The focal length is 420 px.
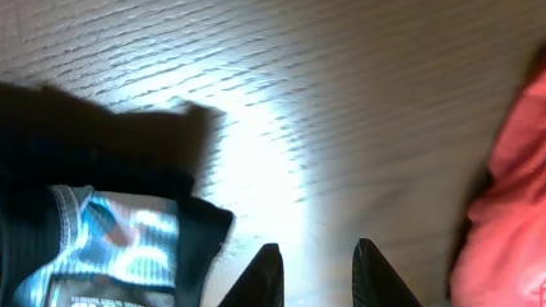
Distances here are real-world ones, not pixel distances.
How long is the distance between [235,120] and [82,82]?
0.201ft

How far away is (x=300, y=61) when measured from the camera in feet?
0.564

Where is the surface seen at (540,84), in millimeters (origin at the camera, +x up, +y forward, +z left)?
(33, 185, -129)

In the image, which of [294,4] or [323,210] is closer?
[294,4]

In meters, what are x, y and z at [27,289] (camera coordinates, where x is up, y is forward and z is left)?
(-0.050, 0.164, 0.089)

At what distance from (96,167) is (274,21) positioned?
3.80 inches

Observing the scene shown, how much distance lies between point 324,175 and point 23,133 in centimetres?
13.1

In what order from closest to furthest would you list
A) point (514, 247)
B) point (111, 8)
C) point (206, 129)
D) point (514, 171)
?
point (111, 8) < point (206, 129) < point (514, 171) < point (514, 247)

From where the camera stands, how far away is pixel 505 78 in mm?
191

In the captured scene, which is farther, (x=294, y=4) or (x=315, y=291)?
(x=315, y=291)

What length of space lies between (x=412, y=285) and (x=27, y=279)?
0.220m

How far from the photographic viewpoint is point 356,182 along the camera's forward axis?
0.216 meters

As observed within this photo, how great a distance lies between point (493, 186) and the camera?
0.728 feet

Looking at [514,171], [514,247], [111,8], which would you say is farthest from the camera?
[514,247]

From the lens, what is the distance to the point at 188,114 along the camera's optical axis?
0.179 m

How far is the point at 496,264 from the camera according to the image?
0.246m

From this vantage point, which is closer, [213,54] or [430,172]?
[213,54]

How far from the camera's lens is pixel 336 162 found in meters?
0.206

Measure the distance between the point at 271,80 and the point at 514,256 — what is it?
0.188 m

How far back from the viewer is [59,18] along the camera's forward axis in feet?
0.493

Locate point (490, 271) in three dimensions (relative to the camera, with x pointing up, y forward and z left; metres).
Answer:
(-0.074, 0.250, -0.136)

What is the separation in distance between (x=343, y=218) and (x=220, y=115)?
0.310 ft

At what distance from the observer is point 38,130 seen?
174mm
